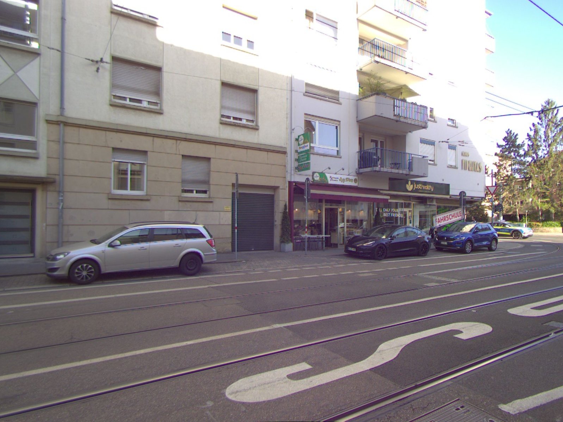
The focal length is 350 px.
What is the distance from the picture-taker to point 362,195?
1810 centimetres

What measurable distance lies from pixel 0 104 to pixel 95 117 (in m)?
3.98

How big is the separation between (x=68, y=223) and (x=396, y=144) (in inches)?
701

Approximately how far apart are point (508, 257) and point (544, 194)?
178ft

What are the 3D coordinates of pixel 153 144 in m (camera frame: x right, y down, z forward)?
(-4.90, -2.49, 13.72)

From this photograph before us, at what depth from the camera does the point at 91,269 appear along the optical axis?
9.20 meters

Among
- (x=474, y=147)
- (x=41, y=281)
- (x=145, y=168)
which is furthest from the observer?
(x=474, y=147)

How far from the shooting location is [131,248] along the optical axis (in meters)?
9.64

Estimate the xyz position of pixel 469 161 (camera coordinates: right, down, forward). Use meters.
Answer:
(13.71, -3.45, 24.55)

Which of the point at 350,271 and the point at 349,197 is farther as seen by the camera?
the point at 349,197

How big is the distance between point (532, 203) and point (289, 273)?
5566 cm

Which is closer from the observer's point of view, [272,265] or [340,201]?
[272,265]

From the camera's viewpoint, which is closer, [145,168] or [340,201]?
[145,168]

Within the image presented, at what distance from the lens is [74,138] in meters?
12.4

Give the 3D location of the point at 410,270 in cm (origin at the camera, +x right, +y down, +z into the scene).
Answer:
(369, 165, 967)

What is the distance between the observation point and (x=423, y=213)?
24807mm

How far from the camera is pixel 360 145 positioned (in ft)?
68.5

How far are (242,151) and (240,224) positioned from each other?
3183 mm

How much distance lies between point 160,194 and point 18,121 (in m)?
6.33

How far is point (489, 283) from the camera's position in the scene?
7711 millimetres

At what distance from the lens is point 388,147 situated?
72.1 ft

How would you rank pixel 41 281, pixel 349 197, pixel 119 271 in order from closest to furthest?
pixel 41 281 → pixel 119 271 → pixel 349 197

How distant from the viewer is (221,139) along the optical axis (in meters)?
14.9
